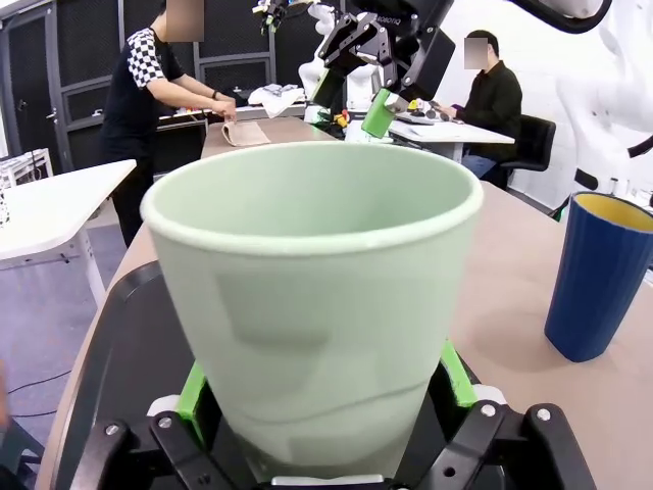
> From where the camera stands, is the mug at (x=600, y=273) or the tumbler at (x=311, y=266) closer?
tumbler
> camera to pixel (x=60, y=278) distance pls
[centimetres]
202.1
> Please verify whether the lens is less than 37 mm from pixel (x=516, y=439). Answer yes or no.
No.
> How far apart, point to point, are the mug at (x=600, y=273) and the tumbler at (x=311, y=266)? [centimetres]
23.2
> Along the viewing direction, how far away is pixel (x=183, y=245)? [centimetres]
6.2
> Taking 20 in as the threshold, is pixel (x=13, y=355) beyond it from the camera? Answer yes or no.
Yes.
